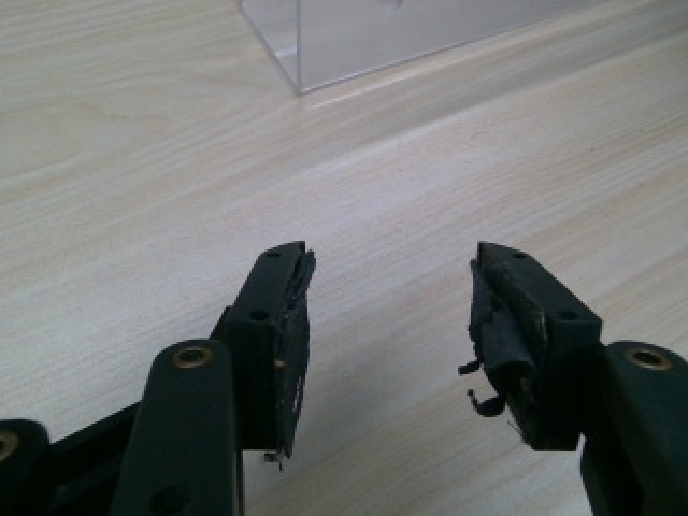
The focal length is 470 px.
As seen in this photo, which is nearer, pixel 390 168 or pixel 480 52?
pixel 390 168

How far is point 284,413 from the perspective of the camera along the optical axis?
78mm

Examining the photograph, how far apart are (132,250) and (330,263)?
6.6cm

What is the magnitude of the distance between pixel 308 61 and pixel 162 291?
0.104m

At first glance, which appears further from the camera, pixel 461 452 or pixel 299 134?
pixel 299 134

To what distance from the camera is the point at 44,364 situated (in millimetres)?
137

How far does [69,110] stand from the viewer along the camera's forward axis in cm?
18.2

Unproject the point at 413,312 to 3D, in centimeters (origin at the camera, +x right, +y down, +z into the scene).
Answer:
(2.3, 1.8, 15.3)

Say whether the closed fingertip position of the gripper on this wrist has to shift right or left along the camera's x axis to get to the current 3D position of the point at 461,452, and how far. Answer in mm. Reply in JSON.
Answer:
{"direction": "right", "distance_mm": 22}

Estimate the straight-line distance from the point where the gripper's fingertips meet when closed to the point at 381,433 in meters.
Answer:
0.048

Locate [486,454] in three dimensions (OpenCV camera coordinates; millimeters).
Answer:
(42, 57, 134)

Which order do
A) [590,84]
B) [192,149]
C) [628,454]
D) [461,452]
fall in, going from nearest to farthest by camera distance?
[628,454]
[461,452]
[192,149]
[590,84]

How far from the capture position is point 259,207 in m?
0.168

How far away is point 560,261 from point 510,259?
0.084 m

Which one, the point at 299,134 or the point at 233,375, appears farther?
the point at 299,134

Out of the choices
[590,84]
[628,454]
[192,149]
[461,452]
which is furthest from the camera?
[590,84]

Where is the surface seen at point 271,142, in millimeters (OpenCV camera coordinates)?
(-28, -45, 182)

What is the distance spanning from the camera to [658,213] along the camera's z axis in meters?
0.180

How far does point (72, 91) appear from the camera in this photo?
0.187 m

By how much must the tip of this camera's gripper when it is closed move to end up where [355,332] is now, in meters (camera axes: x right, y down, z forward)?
(-0.008, 0.016, 0.036)

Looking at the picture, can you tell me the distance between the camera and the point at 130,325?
14.4cm

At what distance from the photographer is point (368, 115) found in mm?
192

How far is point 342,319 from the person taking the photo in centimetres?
15.0

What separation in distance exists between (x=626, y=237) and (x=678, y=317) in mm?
33

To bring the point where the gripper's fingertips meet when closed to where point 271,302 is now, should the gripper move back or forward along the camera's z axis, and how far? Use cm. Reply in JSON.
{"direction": "back", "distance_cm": 3.3}

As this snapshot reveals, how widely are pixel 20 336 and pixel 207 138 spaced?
9.2 cm

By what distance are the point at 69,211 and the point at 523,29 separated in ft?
0.713
